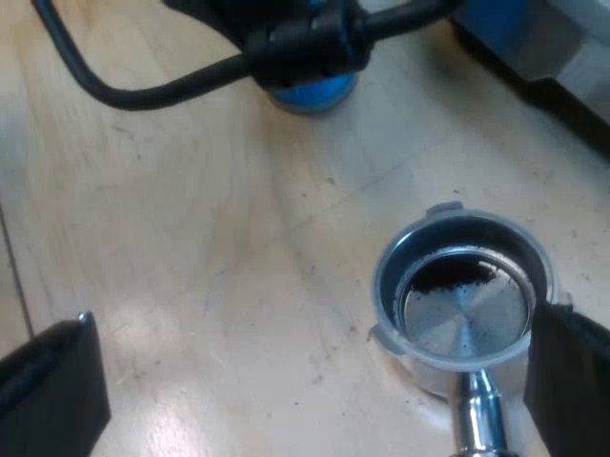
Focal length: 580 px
how far the metal holder at (462, 295) from pixel (509, 110)
Answer in centimetres. About 10 centimeters
Estimate depth: the metal holder at (462, 295). Answer in centimetres. About 21 centimeters
Kindly provide the distance between pixel (509, 202) and pixel (578, 197). Answer in centimetres. About 3 centimeters
Guess how far pixel (578, 197) is from the lens. Answer in centimetres. About 24 centimeters
For this image, determine the depth of pixel (233, 385). Answer in centimetres. About 22 centimeters
For this image, is pixel (196, 197) less than 20 centimeters away from the camera? No
What's the length of the vector from pixel (196, 197) to pixel (214, 165) in centimetres? About 2 centimeters
